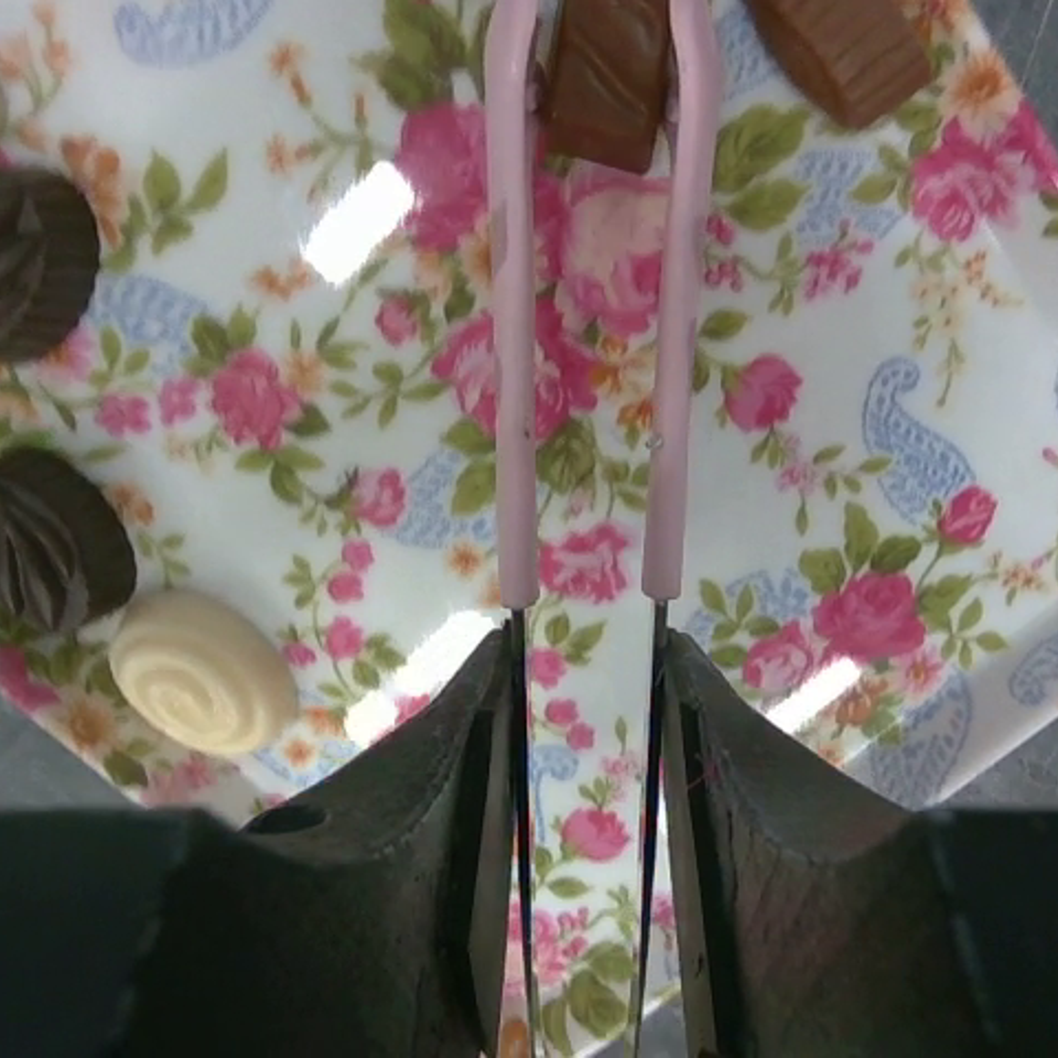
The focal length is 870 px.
The tray near (966, 494) lies, in relation to the dark chocolate near (40, 534), on the right side of it in the image.
If the robot picked up the round cream chocolate near (197, 671), it would carry it to the tray near (966, 494) by moving it to the right in the frame.
The way the tray near (966, 494) must go, vertically in the frame, to land at the round cream chocolate near (197, 671) is down.
